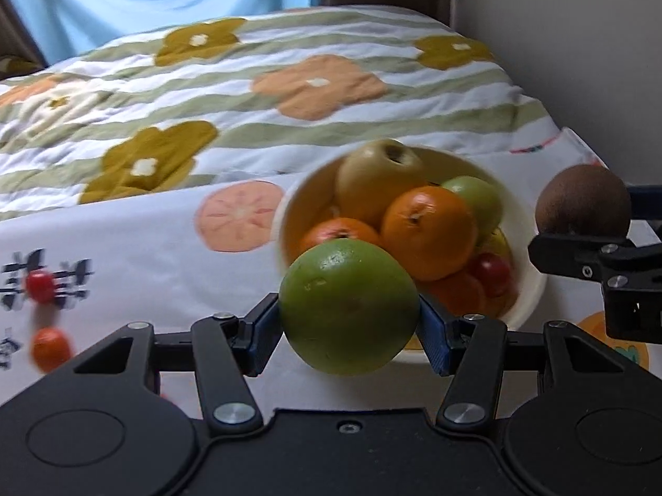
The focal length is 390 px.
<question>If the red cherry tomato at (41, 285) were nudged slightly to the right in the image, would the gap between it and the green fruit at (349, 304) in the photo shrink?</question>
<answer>Yes</answer>
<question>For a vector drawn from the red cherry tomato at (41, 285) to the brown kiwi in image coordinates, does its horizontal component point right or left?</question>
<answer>Right</answer>
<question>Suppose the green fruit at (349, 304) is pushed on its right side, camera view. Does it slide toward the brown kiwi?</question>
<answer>No</answer>
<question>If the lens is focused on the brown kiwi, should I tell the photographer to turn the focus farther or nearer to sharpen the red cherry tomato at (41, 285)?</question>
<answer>Farther</answer>
